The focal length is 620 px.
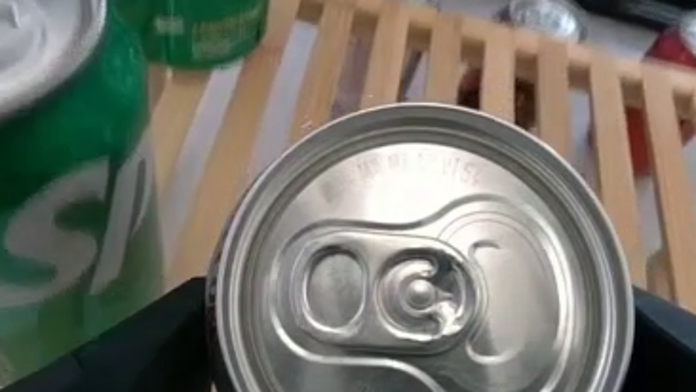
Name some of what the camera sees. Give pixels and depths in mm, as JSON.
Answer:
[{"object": "silver-topped can", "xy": [417, 311], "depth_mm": 84}]

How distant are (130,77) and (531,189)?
0.07 metres

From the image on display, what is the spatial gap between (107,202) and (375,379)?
2.43 inches

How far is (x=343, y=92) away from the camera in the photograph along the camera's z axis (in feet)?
0.94

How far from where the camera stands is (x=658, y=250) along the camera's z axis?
27.0cm

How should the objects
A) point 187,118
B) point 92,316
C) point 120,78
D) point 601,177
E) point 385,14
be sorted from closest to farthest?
point 120,78
point 92,316
point 187,118
point 601,177
point 385,14

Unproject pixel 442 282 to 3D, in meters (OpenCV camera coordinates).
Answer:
(0.013, 0.012, 0.086)

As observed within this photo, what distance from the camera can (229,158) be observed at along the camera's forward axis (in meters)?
0.24

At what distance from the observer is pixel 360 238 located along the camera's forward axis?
3.44 inches

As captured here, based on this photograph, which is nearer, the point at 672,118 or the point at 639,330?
the point at 639,330

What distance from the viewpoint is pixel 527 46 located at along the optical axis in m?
0.32

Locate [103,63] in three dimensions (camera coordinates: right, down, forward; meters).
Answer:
(-0.042, -0.023, 0.103)

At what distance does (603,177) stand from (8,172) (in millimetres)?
245

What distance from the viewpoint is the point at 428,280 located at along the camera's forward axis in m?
0.09

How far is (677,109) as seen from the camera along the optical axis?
0.33m

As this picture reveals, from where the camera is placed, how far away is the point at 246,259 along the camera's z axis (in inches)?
3.39

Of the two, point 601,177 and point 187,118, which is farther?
point 601,177

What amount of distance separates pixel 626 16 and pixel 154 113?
0.54 meters
